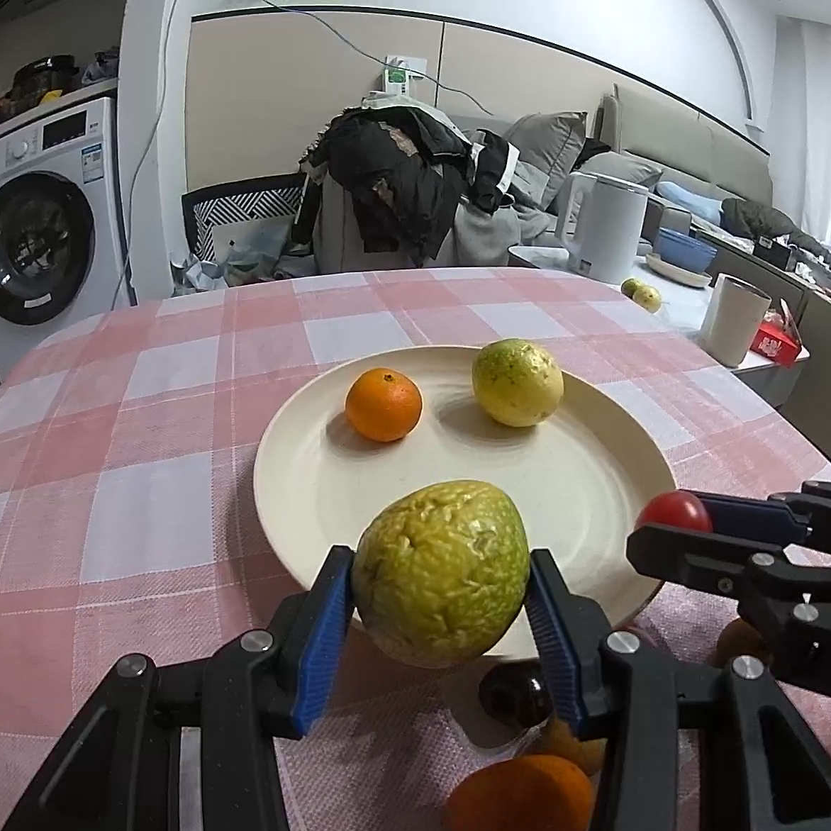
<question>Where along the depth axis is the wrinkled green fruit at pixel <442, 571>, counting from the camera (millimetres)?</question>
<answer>100 millimetres.</answer>
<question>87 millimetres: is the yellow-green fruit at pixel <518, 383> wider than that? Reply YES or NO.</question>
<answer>NO.</answer>
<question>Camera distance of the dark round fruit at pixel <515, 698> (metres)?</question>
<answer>0.143 metres.</answer>
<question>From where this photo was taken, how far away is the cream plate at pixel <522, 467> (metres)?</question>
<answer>0.270 metres.</answer>
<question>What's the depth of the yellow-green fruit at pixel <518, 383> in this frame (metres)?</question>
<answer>0.269 metres.</answer>
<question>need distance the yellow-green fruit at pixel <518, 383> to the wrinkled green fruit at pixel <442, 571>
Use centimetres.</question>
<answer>18.9 centimetres.</answer>
